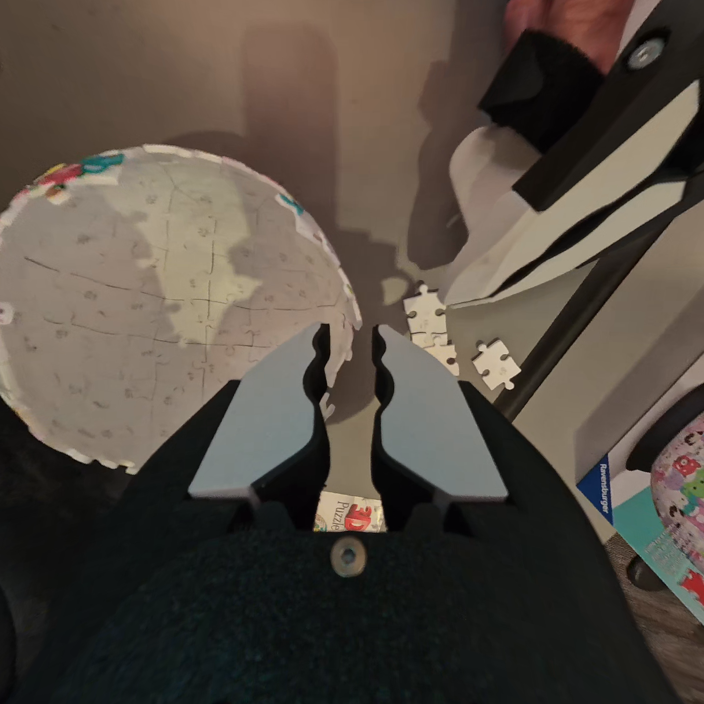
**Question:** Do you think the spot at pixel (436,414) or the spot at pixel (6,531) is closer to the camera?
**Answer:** The spot at pixel (436,414).

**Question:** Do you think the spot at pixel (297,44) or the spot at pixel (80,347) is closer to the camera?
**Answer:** The spot at pixel (80,347).

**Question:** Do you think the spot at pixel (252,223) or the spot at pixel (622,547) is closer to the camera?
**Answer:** The spot at pixel (252,223).

